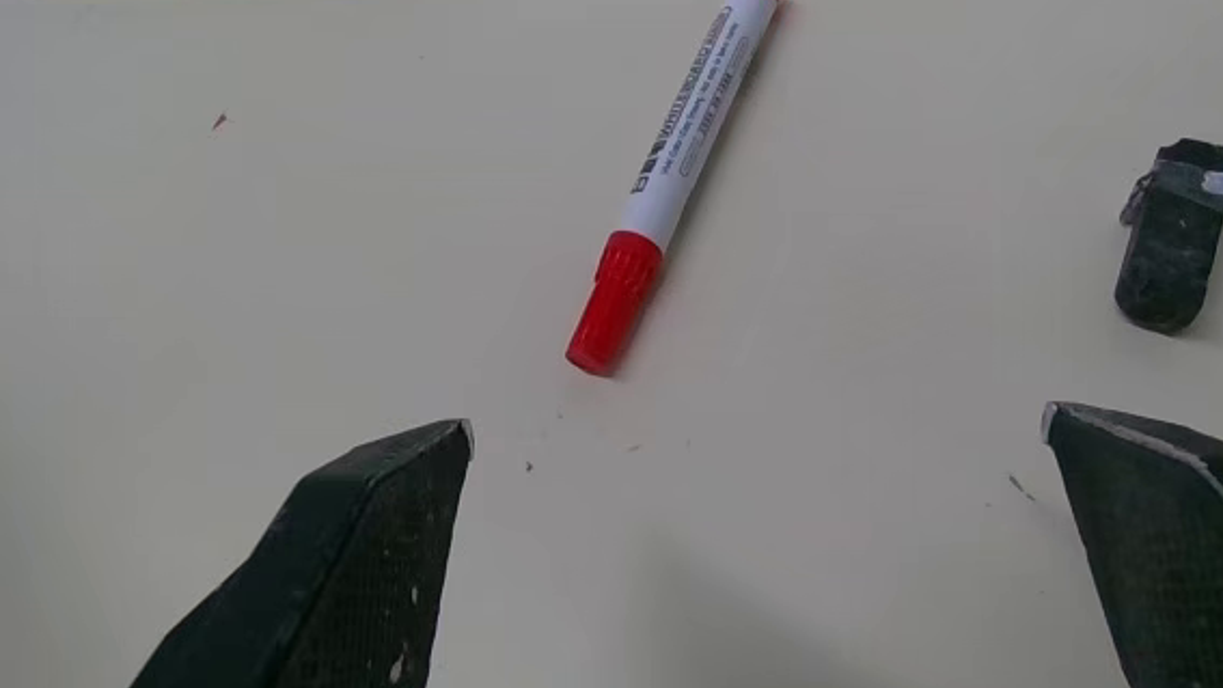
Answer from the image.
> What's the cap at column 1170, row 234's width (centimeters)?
2.0 centimeters
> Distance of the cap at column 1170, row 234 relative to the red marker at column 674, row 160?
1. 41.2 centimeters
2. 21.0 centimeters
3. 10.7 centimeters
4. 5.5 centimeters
3
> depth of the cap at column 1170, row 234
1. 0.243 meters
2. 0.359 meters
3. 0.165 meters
3
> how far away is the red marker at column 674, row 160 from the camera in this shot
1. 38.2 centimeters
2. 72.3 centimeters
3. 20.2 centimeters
3
